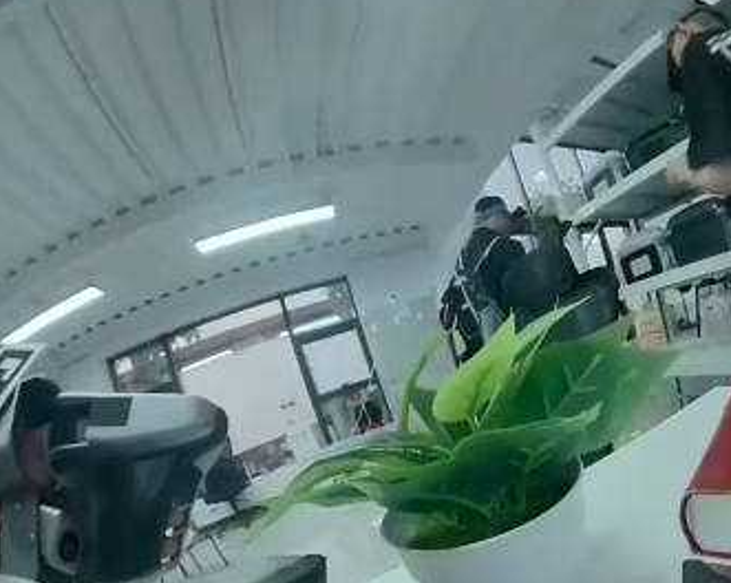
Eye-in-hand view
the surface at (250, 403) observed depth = 4673 millimetres.
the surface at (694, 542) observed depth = 98 millimetres.
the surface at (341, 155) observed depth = 3289 millimetres.
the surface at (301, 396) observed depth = 4718 millimetres.
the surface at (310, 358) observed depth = 4888 millimetres.
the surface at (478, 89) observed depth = 2685 millimetres.
